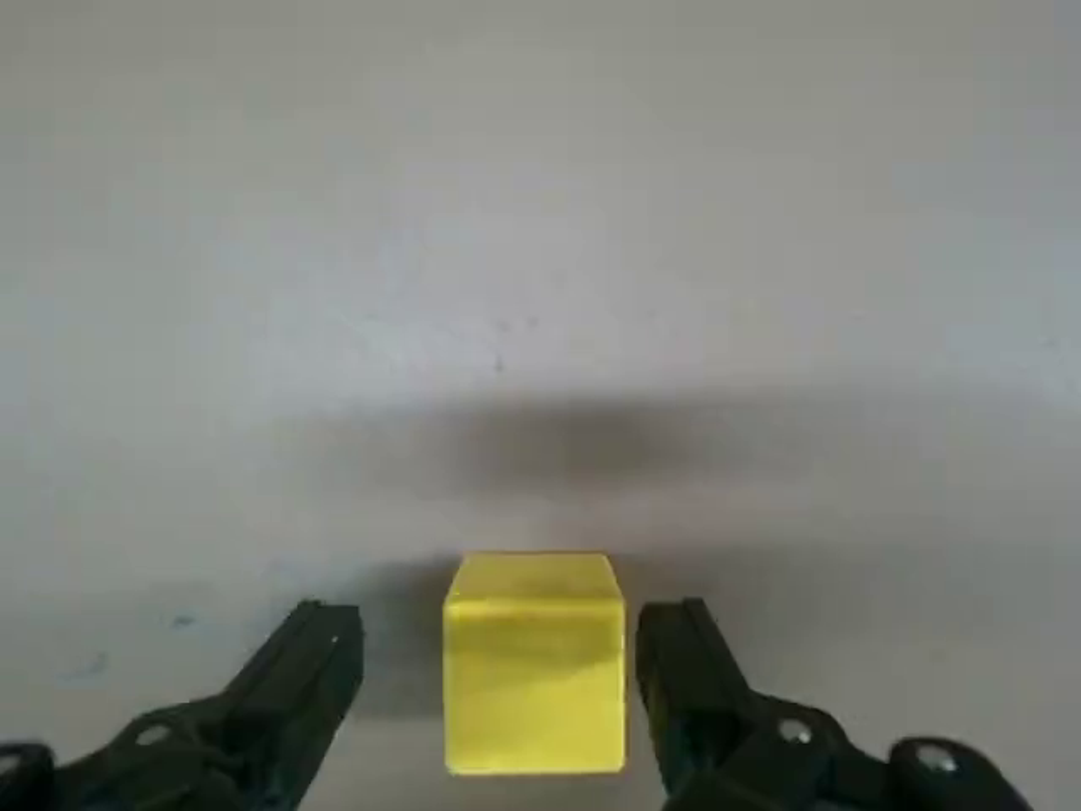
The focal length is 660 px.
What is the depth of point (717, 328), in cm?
21.8
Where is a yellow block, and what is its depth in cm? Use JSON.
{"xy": [536, 664], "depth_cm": 17.6}
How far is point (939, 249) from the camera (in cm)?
21.7
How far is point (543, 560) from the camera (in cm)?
21.3
